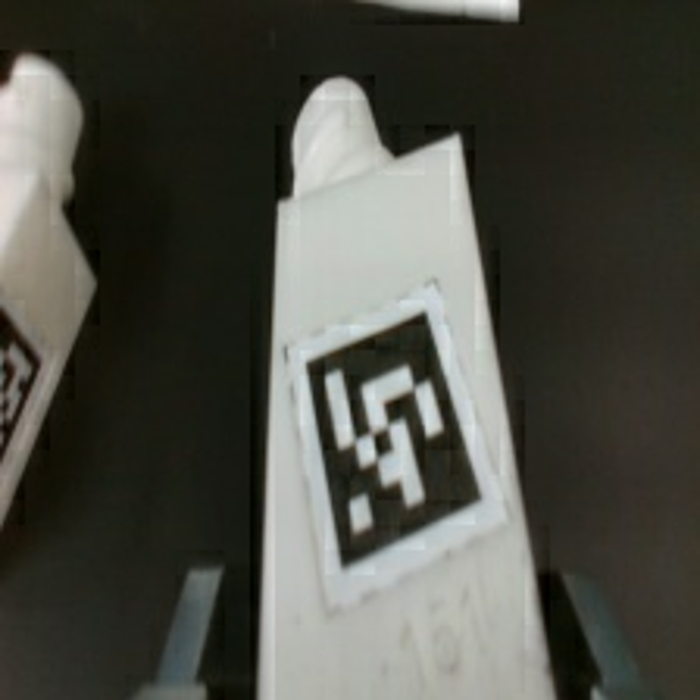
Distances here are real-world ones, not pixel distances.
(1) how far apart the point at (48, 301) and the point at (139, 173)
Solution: approximately 1.7 inches
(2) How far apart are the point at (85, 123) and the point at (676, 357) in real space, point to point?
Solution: approximately 8.1 inches
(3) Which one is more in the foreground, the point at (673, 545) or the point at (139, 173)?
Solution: the point at (673, 545)
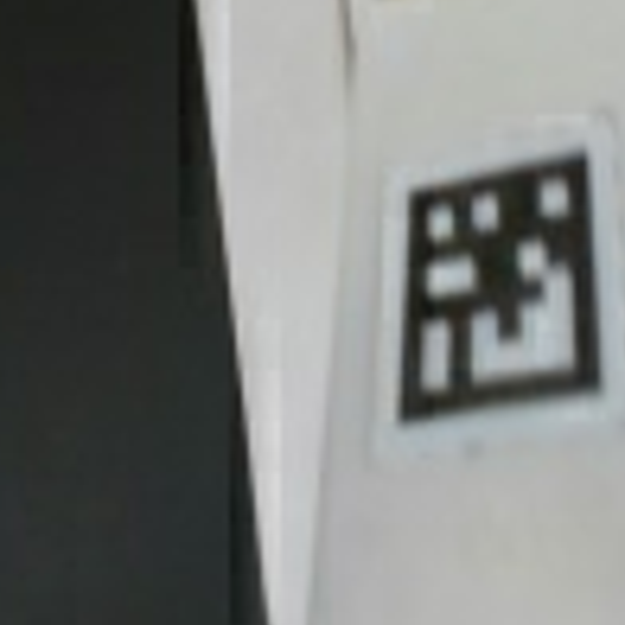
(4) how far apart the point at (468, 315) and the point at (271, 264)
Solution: approximately 2.0 inches
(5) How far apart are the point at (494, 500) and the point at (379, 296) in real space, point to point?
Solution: approximately 0.9 inches
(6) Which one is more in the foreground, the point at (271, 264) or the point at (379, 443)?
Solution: the point at (379, 443)
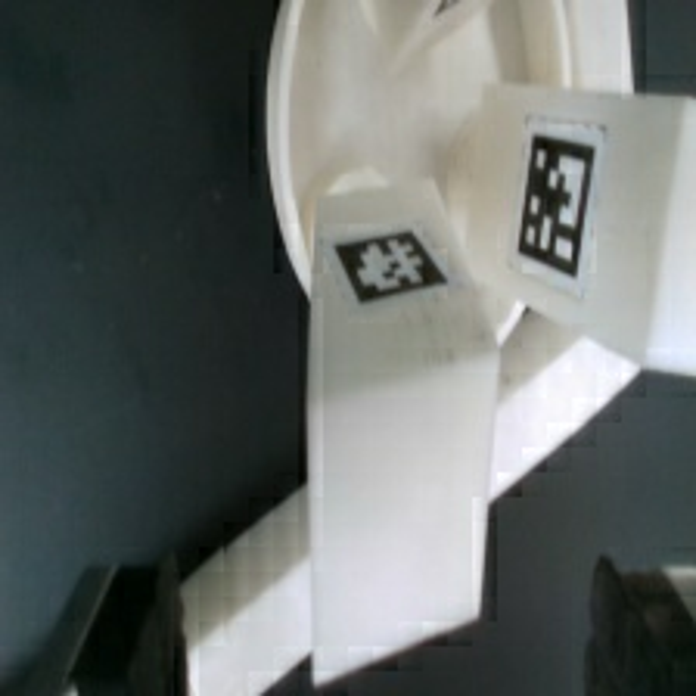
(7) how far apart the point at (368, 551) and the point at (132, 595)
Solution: approximately 1.5 inches
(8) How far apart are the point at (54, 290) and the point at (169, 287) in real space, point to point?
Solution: approximately 1.4 inches
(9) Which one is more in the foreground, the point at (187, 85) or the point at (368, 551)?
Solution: the point at (368, 551)
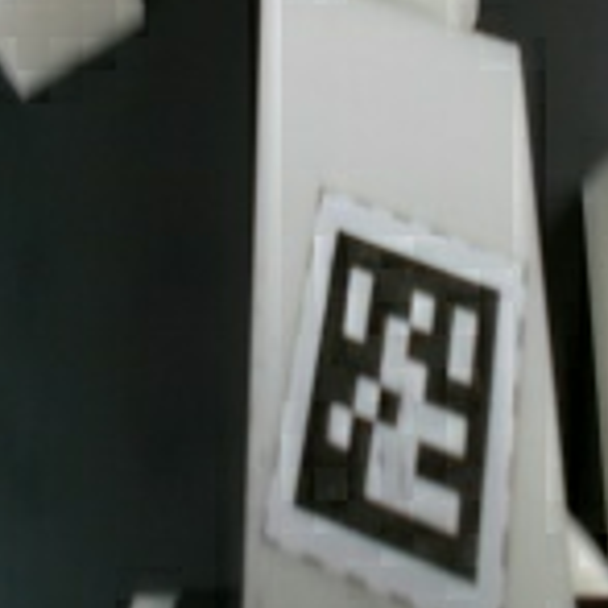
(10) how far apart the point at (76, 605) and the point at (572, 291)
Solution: approximately 5.7 inches
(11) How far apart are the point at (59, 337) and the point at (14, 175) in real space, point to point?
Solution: approximately 1.1 inches
